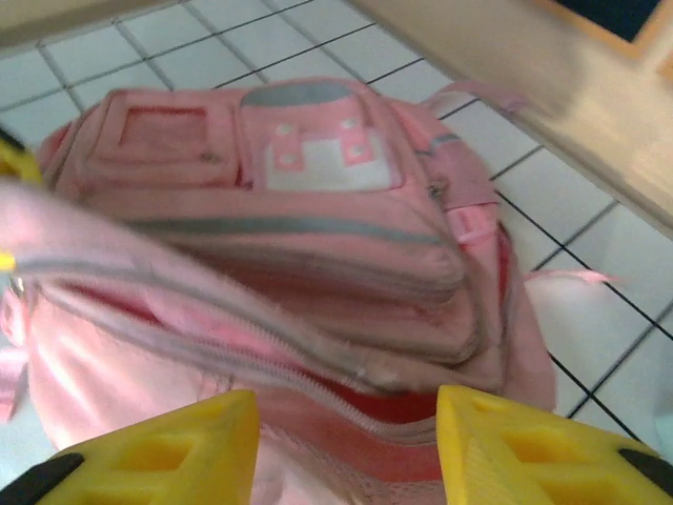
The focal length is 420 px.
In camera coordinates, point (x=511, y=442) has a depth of 7.0 cm.
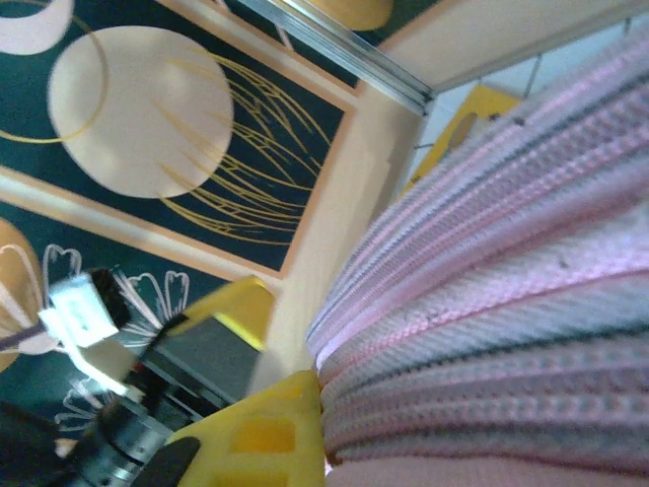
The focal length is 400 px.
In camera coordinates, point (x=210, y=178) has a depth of 63.6 cm.
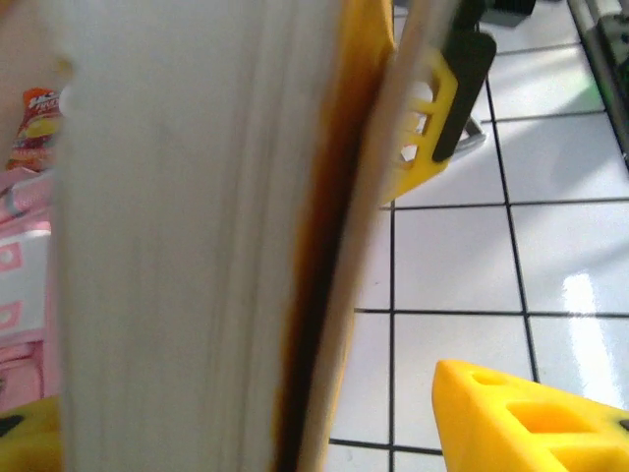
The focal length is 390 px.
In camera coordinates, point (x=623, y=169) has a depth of 33.0 cm.
